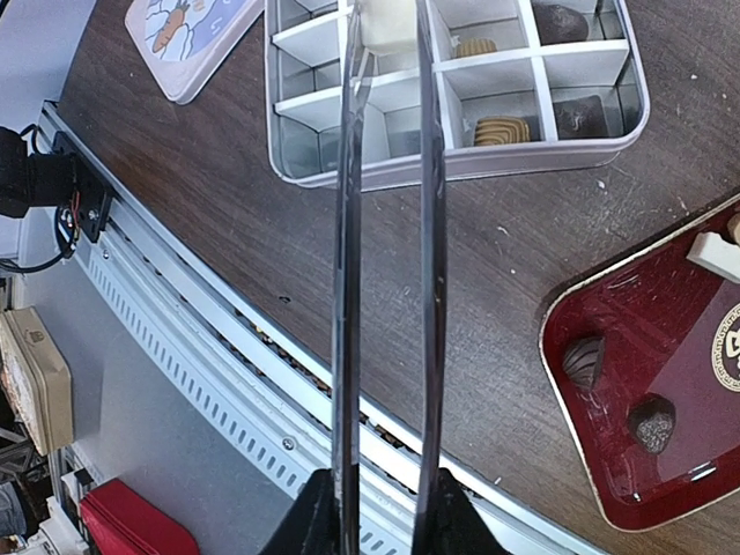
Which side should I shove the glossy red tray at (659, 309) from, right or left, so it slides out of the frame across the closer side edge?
left

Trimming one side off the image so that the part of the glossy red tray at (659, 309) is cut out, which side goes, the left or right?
right

